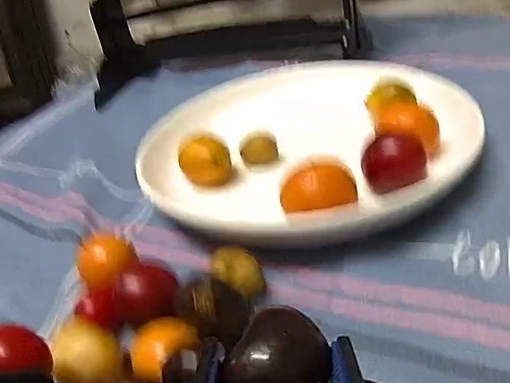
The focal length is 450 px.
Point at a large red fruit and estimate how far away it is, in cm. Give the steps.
Position in the image: (393, 158)
Endpoints: (362, 171), (424, 149)
Size in pixels = √((424 − 362)² + (171 − 149)²) = 66 px
Real size ≈ 3.9 cm
Distance = focal length × real size / size in pixels = 450 × 3.9 / 66 = 26.6 cm
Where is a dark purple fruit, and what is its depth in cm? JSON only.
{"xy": [276, 372], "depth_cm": 10.2}
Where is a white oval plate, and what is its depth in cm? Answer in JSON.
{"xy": [312, 105], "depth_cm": 39.3}
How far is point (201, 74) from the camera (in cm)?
54.4
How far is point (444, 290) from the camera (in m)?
0.212
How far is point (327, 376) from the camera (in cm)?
11.2
